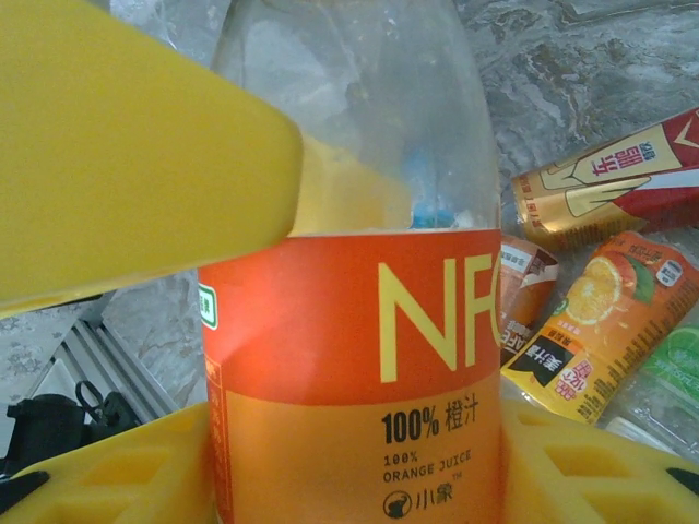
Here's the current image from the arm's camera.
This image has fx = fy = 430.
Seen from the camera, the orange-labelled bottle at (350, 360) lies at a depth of six centimetres.
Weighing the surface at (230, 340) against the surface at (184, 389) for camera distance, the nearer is the surface at (230, 340).
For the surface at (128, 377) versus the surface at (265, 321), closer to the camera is the surface at (265, 321).
